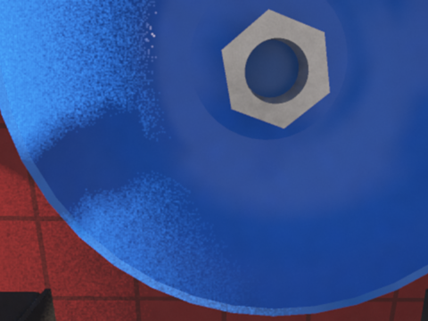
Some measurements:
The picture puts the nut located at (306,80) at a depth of 14 centimeters.
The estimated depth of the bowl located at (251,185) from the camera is 16 centimeters.
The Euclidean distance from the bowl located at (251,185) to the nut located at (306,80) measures 5 centimeters.
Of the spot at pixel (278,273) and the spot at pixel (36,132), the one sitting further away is the spot at pixel (278,273).
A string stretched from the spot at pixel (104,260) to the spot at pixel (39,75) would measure 11 centimeters.
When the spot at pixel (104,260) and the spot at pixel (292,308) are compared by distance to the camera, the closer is the spot at pixel (292,308).
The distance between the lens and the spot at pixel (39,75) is 12 centimeters.
